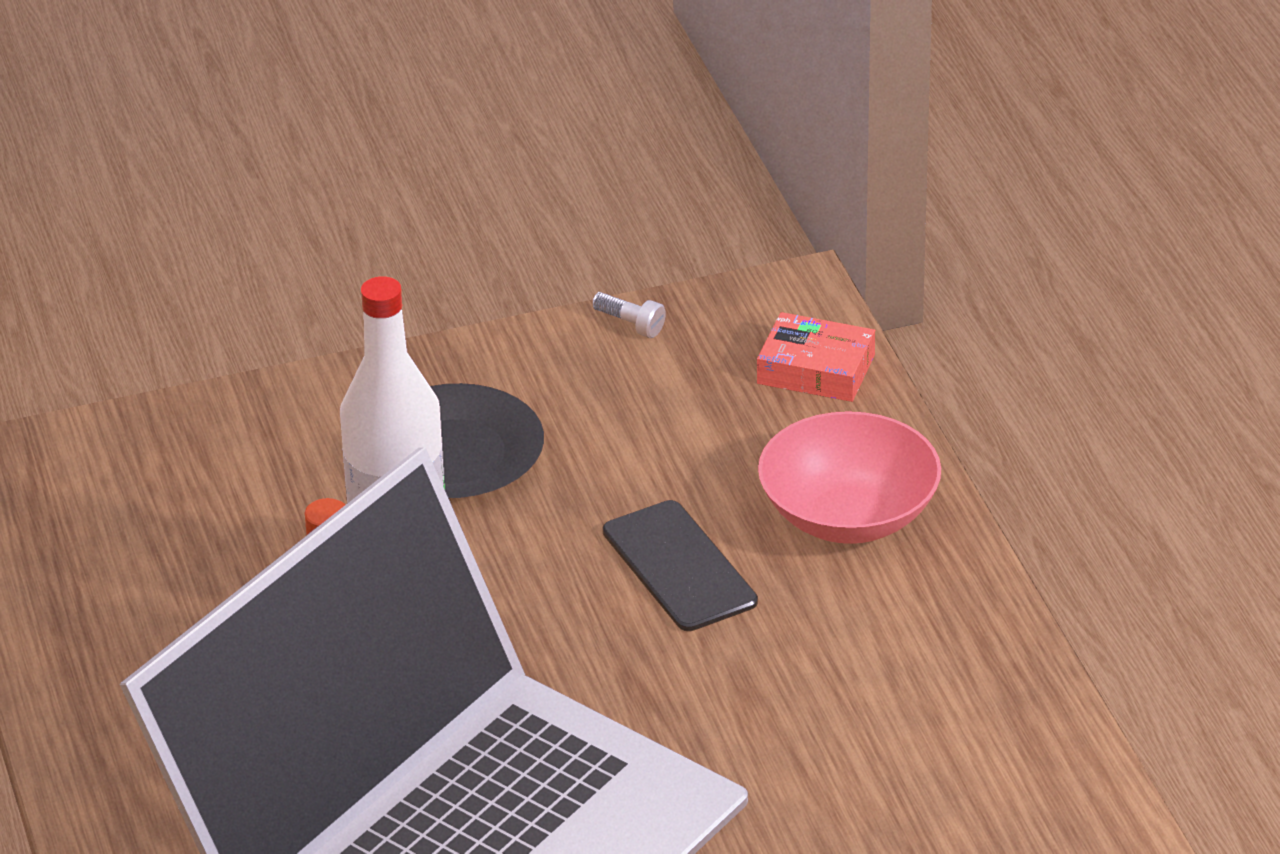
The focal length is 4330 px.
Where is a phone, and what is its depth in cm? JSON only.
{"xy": [680, 565], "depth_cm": 343.0}
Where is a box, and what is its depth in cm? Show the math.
Location: (816, 356)
Opposite edges: (763, 346), (868, 366)
Size in pixels = √((868 − 763)² + (366 − 346)²) = 107 px
True size ≈ 8.9 cm
Distance from the camera = focal length × true size ÷ size in pixels = 4330 × 8.9 ÷ 107 = 360.2 cm
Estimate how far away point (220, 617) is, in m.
3.117
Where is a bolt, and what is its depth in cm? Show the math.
Location: (633, 313)
Opposite edges: (593, 300), (663, 323)
Size in pixels = √((663 − 593)² + (323 − 300)²) = 74 px
True size ≈ 6.6 cm
Distance from the camera = focal length × true size ÷ size in pixels = 4330 × 6.6 ÷ 74 = 386.2 cm
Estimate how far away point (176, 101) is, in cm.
525.5
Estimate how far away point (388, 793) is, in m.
3.227
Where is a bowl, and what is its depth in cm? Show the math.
Location: (849, 475)
Opposite edges: (760, 478), (939, 478)
Size in pixels = 939 − 760 = 179 px
True size ≈ 14.3 cm
Distance from the camera = focal length × true size ÷ size in pixels = 4330 × 14.3 ÷ 179 = 345.9 cm
